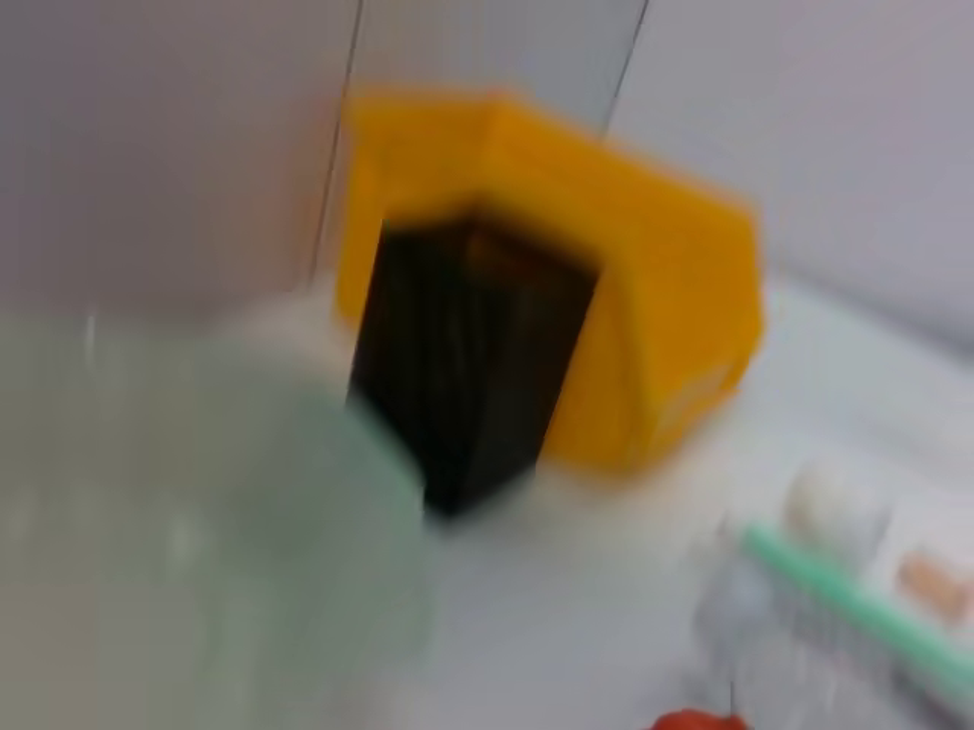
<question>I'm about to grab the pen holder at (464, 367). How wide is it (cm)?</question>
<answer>approximately 9.8 centimetres</answer>
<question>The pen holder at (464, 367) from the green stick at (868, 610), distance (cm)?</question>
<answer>approximately 21.3 centimetres</answer>
